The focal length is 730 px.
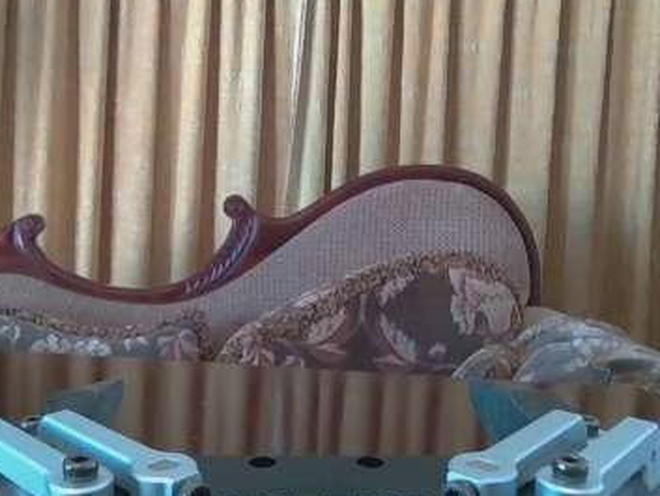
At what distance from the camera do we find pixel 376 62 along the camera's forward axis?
2.471m

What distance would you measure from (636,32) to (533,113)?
43.6cm

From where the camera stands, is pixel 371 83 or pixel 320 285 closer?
pixel 320 285

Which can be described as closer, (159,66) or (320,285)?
(320,285)

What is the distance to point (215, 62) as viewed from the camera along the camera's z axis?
2.413 metres

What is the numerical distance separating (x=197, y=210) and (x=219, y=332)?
704 millimetres

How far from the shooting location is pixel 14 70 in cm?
237.8

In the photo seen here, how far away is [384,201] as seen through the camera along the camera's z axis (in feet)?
6.339

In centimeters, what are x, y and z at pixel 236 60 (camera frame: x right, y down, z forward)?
(-31.1, -62.3, 239.9)

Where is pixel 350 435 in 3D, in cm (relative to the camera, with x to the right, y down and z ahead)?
(1.5, 14.7, 58.4)

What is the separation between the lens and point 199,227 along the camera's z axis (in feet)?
8.064

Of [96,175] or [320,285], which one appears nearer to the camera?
[320,285]

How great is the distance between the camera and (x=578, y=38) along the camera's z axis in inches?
98.26

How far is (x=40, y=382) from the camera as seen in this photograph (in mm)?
665

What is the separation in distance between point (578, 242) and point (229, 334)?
131.9 centimetres

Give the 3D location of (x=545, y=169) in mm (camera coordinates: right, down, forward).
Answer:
(718, -267, 2525)

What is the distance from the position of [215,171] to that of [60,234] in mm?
574

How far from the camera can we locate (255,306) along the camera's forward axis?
188.8 centimetres

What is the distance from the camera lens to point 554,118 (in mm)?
2511

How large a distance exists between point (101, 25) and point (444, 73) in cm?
115.8

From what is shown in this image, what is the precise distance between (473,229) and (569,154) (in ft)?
2.652
